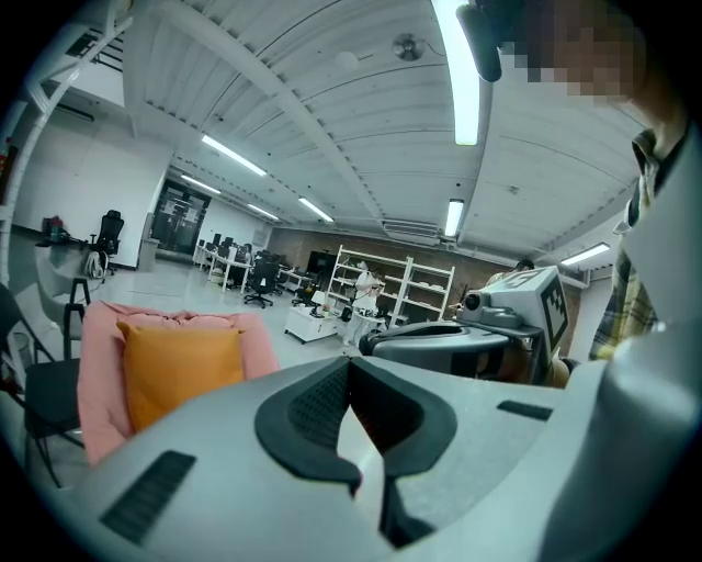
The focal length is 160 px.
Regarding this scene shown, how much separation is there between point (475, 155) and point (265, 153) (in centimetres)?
327.9

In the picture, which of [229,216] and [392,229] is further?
[229,216]

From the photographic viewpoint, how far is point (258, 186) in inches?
152.14

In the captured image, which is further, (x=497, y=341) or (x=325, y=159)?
(x=325, y=159)

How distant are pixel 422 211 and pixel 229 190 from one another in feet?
17.719

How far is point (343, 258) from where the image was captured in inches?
195.79

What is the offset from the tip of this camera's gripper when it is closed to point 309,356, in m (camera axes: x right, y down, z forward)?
(-0.536, 1.040, 2.007)

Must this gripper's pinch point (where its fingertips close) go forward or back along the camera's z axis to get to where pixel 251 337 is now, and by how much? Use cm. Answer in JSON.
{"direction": "forward", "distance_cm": 46.0}

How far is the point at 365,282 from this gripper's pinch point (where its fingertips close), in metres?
2.492

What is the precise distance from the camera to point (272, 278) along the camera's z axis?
3.511m

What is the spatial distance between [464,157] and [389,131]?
0.957m

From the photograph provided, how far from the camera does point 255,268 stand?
10.785ft

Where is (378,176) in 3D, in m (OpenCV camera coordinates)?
(0.519, -1.704, 2.513)

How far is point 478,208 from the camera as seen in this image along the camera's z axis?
2290 millimetres

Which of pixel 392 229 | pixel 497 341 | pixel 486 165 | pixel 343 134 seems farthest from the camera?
pixel 392 229

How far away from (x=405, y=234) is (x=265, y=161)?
11.591 feet

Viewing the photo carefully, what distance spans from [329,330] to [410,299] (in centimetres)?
228.7

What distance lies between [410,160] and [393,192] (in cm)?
96.1

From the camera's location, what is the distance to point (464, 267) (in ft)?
11.961

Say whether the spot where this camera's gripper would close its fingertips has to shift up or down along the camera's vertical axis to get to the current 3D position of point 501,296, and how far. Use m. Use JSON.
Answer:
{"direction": "up", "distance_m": 0.033}

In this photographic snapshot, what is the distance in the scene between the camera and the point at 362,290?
2.646 meters

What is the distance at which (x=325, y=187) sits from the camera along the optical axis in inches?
132.49

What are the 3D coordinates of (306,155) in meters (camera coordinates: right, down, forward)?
(-0.698, -2.045, 2.364)

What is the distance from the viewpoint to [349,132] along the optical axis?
5.606 feet

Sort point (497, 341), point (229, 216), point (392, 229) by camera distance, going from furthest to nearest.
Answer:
point (229, 216)
point (392, 229)
point (497, 341)

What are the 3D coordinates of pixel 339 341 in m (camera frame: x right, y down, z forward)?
(-0.159, 1.178, 2.868)

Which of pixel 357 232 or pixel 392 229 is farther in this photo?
pixel 357 232
